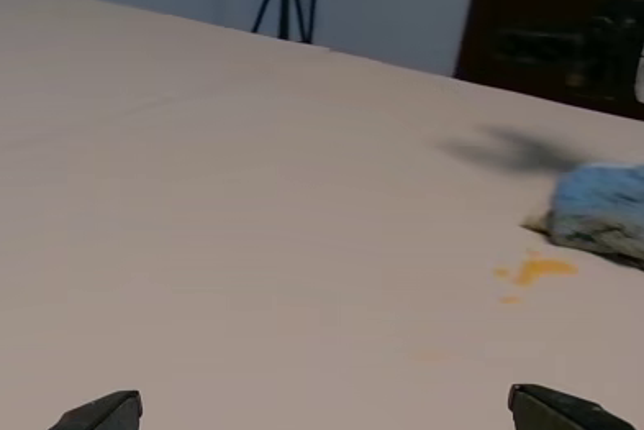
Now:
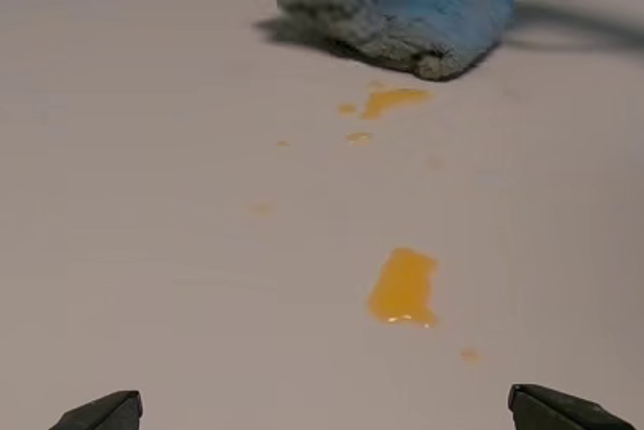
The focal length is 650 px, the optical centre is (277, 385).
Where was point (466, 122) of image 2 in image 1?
[604, 291]
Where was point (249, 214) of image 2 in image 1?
[405, 350]
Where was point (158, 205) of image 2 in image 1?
[329, 331]
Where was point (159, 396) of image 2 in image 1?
out of view
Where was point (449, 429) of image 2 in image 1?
out of view
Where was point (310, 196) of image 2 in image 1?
[459, 342]
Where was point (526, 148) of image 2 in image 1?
out of view
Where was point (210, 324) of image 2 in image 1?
out of view
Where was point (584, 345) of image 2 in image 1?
out of view
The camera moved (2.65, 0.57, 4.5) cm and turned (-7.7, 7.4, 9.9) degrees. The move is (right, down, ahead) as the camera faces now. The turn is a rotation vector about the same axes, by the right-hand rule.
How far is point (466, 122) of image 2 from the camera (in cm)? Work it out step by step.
Same point in image 1: (604, 291)
Lens distortion: small
With the camera's turn undone = (604, 291) rotated by (7.7, -7.4, -9.9) degrees = (486, 160)
Parallax in y = 160 - 122 = 38 px
Pixels from centre = 160 - 385 = -225 px
Depth = (focal length × move down - pixels from centre × move ahead) / parallax = (650 × 0.57 - (-225) × 4.5) / 38 = (370.5 - (-1012.5)) / 38 = 1383 / 38 = 36.4 cm
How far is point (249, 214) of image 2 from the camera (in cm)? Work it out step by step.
Same point in image 1: (405, 350)
Lens distortion: small
With the camera's turn undone = (405, 350) rotated by (7.7, -7.4, -9.9) degrees = (306, 248)
Parallax in x = 306 - 249 = 57 px
Pixels from centre = 306 - 277 = 29 px
Depth = (focal length × move right - pixels from centre × move ahead) / parallax = (650 × 2.65 - 29 × 4.5) / 57 = (1722.5 - 130.5) / 57 = 1592 / 57 = 27.9 cm
